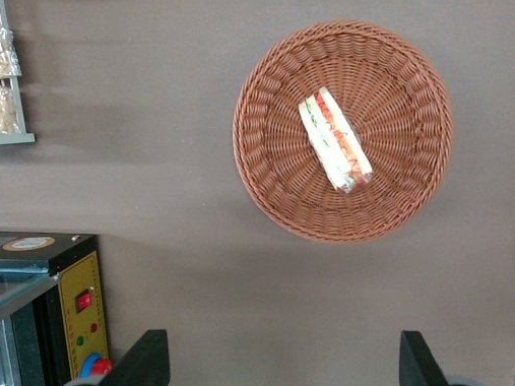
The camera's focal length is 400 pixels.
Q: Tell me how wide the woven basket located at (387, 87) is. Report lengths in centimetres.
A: 28.9 centimetres
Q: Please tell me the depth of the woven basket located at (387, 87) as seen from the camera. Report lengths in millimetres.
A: 551 millimetres
